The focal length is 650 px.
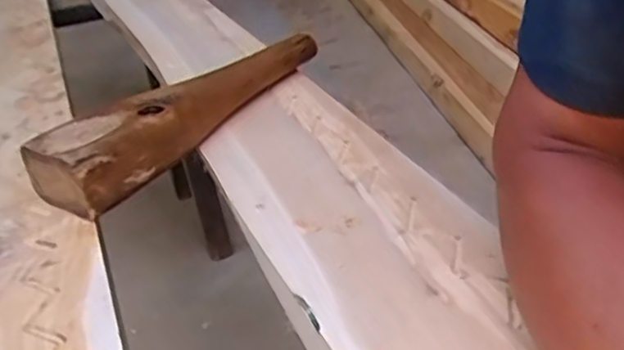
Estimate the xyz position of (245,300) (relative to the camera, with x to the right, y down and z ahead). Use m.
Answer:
(-0.125, 0.236, 1.218)

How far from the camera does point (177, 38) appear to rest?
101.8 cm

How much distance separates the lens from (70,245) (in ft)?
1.314

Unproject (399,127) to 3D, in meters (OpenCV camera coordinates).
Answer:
(0.240, -0.132, 1.782)

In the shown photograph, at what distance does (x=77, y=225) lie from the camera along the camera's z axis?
420 mm

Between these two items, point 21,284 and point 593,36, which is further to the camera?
point 21,284

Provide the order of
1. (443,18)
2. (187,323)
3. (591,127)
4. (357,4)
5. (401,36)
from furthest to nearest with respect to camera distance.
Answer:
(357,4) > (401,36) > (443,18) > (187,323) > (591,127)

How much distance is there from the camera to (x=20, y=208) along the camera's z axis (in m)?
0.445

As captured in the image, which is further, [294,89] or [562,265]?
[294,89]

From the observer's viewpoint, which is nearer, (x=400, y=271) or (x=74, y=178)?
(x=400, y=271)

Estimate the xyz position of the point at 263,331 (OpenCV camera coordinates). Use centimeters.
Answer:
(-8.6, 27.7, 114.6)

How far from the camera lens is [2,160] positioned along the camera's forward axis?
0.512 m

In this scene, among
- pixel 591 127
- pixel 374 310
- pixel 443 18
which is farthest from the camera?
pixel 443 18

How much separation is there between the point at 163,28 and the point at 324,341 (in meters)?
0.754

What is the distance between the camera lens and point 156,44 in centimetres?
98.7

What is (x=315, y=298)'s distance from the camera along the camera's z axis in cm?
34.7

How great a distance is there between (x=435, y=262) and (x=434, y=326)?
49mm

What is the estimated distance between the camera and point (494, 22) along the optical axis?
170.9cm

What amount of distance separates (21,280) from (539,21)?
316 mm

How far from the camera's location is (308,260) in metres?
0.371

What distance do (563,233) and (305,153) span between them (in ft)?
0.795

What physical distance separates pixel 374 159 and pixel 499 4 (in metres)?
1.432

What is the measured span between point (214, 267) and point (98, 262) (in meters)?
0.924
